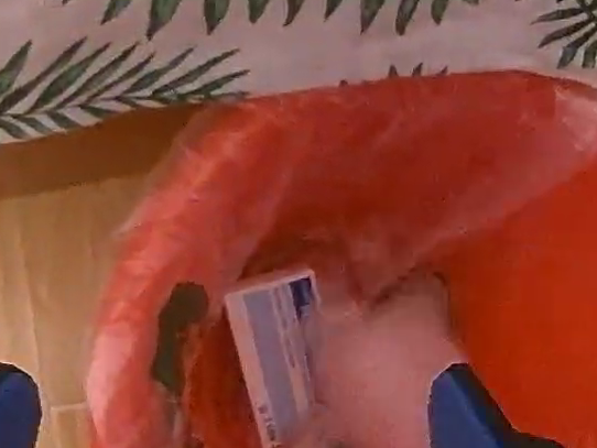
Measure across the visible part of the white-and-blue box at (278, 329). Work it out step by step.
True size ~ 9.8 cm
Endpoints: (266, 279), (302, 418)
Apparent size = sqrt((302 - 266)**2 + (418 - 279)**2) = 144 px
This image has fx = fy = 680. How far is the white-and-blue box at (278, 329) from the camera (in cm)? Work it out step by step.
Distance from the camera = focal length * true size / apparent size = 680 * 9.8 / 144 = 46.3 cm
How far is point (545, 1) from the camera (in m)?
0.187
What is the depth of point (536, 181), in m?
0.302
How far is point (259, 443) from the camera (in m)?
0.442
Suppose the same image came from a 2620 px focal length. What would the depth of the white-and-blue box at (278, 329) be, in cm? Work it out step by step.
Distance from the camera = focal length * true size / apparent size = 2620 * 9.8 / 144 = 178.3 cm
